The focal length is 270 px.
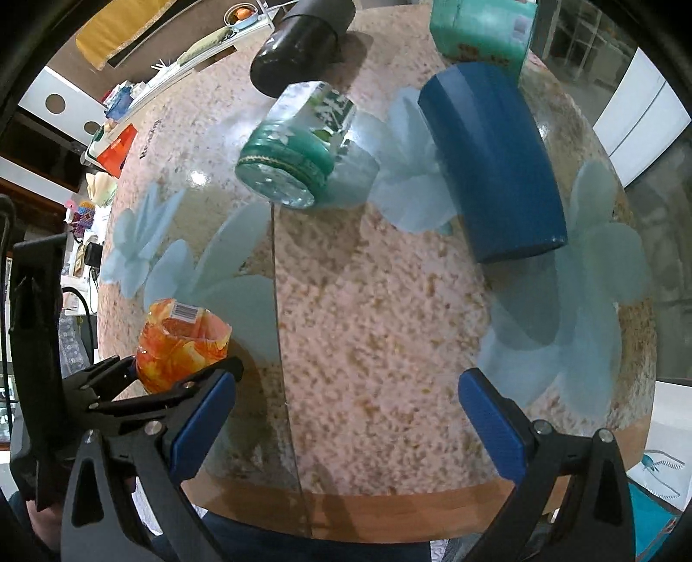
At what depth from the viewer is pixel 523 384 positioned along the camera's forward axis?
0.453ft

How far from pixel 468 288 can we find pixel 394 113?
0.516 feet

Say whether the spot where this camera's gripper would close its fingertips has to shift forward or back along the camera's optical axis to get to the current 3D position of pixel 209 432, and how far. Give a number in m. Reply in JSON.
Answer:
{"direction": "back", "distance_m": 0.049}

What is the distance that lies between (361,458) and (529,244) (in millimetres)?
164

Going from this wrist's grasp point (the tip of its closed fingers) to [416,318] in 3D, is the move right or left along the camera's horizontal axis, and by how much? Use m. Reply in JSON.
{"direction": "right", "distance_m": 0.041}

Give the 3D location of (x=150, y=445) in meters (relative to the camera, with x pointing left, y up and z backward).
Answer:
(0.060, -0.046, -0.054)

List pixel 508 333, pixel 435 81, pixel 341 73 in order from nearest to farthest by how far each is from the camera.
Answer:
pixel 435 81 < pixel 508 333 < pixel 341 73

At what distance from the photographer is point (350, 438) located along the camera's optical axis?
0.16 meters

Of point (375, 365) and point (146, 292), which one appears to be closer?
point (375, 365)

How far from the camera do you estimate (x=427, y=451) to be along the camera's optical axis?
14.7cm

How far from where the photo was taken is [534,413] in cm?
13.3

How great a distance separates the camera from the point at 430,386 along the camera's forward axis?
153 mm

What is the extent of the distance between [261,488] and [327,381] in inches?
4.69

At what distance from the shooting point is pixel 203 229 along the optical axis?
212mm

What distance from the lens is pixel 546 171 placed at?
9.9cm

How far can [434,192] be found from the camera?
0.17 metres

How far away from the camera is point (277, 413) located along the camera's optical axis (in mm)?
173

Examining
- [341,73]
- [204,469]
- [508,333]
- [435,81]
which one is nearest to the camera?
[435,81]

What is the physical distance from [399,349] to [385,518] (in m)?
0.13

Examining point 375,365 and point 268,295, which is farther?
point 268,295

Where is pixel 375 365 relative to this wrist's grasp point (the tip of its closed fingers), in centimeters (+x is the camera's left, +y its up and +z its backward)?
(-1.6, -0.8, -3.3)

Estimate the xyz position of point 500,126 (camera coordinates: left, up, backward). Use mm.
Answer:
(-80, 89, -102)

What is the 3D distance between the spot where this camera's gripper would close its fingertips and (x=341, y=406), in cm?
5.1

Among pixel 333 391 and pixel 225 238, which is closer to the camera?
pixel 333 391

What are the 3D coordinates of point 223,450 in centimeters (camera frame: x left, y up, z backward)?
(10.7, -13.3, -18.0)

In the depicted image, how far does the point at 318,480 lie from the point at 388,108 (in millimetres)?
304

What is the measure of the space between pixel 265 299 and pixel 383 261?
88mm
